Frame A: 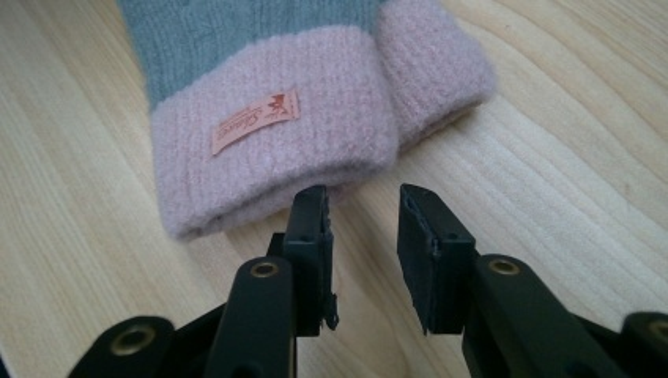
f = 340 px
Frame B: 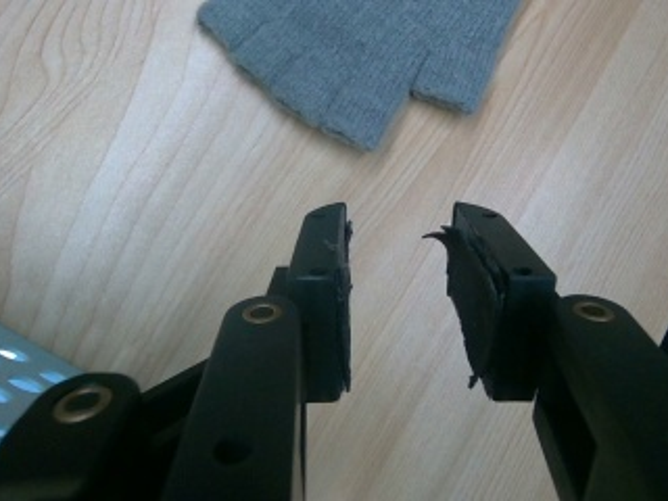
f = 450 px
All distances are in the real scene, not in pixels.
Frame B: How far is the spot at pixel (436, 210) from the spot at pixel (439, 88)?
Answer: about 0.051 m
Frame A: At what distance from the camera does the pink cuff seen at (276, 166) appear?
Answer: about 0.106 m
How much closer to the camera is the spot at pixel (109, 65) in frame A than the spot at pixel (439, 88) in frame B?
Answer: 0.032 m
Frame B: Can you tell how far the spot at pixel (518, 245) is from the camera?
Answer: about 0.086 m
